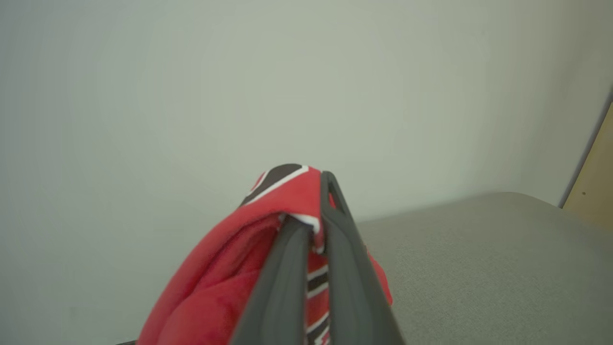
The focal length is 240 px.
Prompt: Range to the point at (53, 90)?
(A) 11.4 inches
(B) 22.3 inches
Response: (A) 11.4 inches

